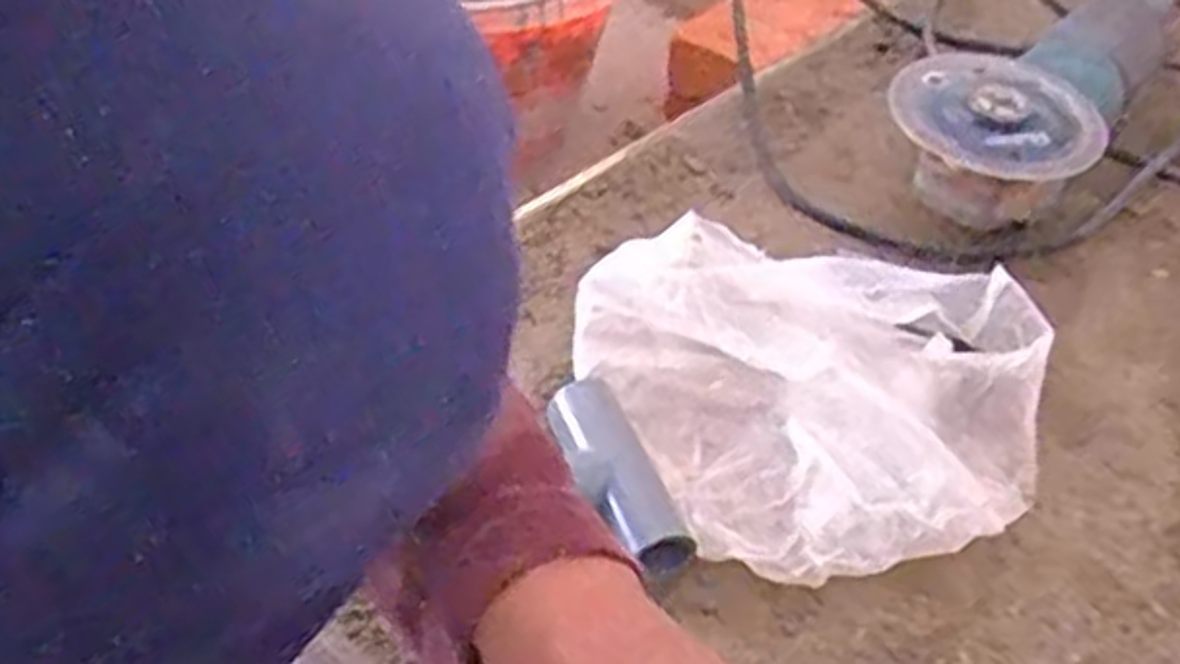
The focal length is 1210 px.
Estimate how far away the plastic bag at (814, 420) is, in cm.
49.2
